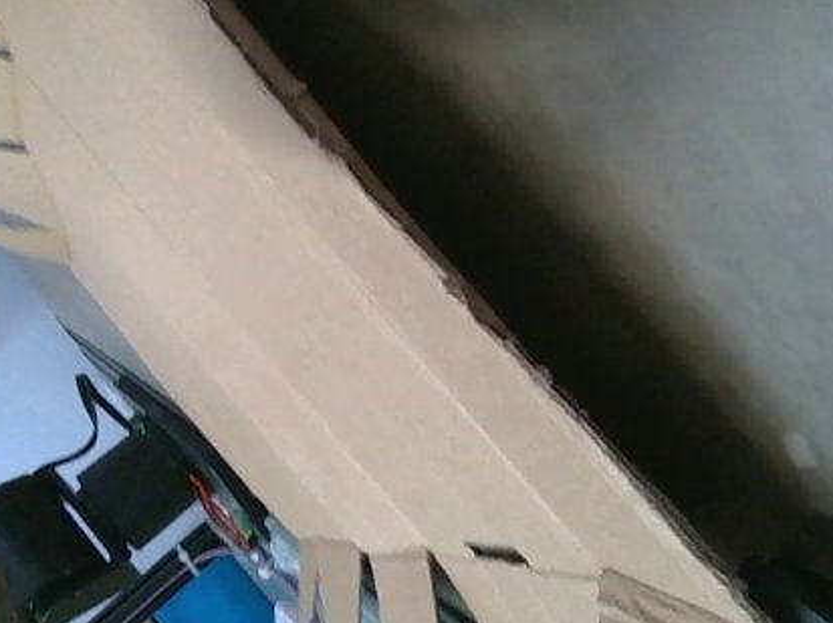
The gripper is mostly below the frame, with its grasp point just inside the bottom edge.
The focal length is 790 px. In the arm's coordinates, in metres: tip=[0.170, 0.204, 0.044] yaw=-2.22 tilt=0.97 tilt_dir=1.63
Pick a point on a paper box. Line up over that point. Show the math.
Paper box: at (450, 438)
Where the gripper would land: (545, 440)
Error right in the image ≈ -0.016 m
Error up in the image ≈ -0.028 m
Image right, in the arm's axes = (cos(yaw), sin(yaw)) = (cos(-2.22), sin(-2.22)) = (-0.605, -0.797)
Image up, in the arm's axes = (-sin(yaw), cos(yaw)) = (0.797, -0.605)
Move = error right * image right + error up * image up = -0.016 * (-0.605, -0.797) + (-0.028) * (0.797, -0.605) = (-0.013, 0.030) m
Goal = tip + move = (0.170, 0.204) + (-0.013, 0.030) = (0.157, 0.234) m
Distance to move = sqrt((-0.013)^2 + 0.030^2) = 0.033 m
Lined up before moving (within 0.02 m)? 0.033 >= 0.02, so no
